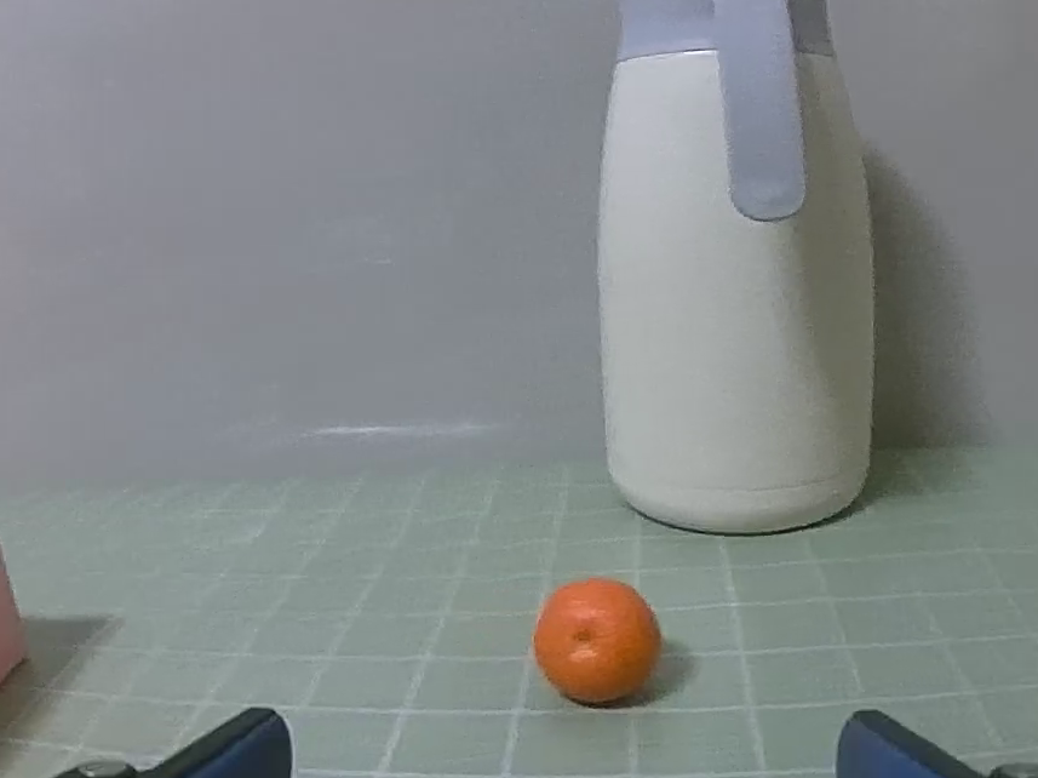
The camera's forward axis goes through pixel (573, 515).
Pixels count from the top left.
Operator: Tell me the x, y and z of the white jug as seen from the camera, in centimeters, with x right, y down, z forward.
Robot: [6.5, -9.6, 33.7]
Operator: Determine the 3D coordinates of the tangerine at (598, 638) in the camera frame, defined as x right, y down, z forward, and express them in centimeters.
Robot: [0.9, 3.7, 26.0]
